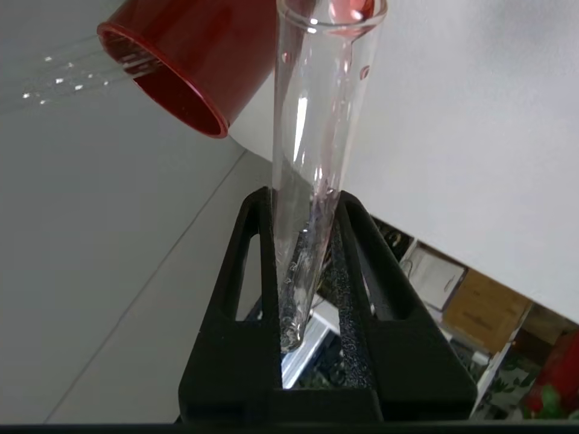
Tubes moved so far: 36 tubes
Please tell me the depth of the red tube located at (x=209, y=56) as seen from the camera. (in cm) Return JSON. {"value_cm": 17.7}
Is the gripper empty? No, the gripper is holding something between its fingers.
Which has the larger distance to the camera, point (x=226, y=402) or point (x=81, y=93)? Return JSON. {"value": "point (x=81, y=93)"}
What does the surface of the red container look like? Smooth and glossy
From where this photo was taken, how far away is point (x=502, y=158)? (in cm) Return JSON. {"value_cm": 24.1}
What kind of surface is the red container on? A plain white tabletop
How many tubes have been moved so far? So far, 36 tubes have been moved.
